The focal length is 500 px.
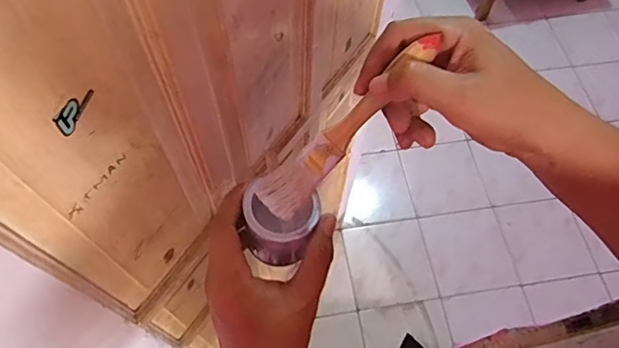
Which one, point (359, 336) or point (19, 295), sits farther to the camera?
point (359, 336)

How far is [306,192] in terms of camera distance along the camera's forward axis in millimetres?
344

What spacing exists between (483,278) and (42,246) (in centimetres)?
176.2

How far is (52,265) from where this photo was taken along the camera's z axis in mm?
445

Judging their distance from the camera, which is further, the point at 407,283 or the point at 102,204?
the point at 407,283

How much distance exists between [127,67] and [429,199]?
162.7 cm

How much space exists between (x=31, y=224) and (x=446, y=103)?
13.03 inches

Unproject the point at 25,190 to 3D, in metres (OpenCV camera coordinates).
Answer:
(-0.212, 0.012, 0.365)

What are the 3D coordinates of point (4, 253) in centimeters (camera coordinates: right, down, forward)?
(-23.0, 5.9, 37.3)

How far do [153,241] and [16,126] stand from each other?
1.004 feet

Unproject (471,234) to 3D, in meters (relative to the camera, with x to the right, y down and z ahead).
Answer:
(0.597, 0.218, 1.883)

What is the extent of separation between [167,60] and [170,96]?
0.169 ft

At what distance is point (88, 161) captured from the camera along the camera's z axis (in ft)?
1.35

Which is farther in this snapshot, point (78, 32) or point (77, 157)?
point (77, 157)

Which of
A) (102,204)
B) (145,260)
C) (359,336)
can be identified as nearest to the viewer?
(102,204)

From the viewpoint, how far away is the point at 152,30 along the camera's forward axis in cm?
37.9

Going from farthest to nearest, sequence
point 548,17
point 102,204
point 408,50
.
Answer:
point 548,17 → point 102,204 → point 408,50

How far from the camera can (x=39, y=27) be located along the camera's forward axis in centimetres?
29.1

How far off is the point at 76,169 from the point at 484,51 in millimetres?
322

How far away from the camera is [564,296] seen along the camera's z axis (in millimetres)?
1786

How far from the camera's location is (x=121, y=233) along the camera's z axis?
20.73 inches

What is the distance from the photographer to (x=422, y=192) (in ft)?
6.22

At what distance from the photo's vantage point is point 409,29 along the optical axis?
31.4 cm
